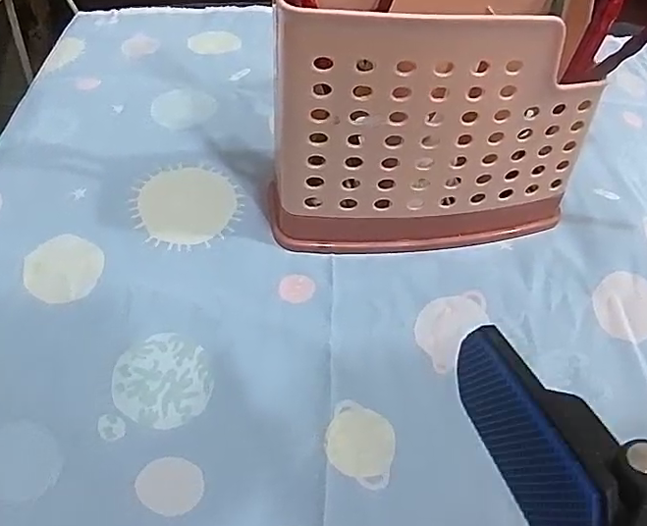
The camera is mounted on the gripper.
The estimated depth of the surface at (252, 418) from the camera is 0.281 metres.
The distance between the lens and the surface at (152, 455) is 0.263 metres.
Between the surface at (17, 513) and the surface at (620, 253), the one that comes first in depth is the surface at (17, 513).
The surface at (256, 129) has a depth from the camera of 0.411 metres.
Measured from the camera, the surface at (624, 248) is 0.354 metres away.
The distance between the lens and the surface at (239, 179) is 0.378 metres.
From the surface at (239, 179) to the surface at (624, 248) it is 0.254 metres.
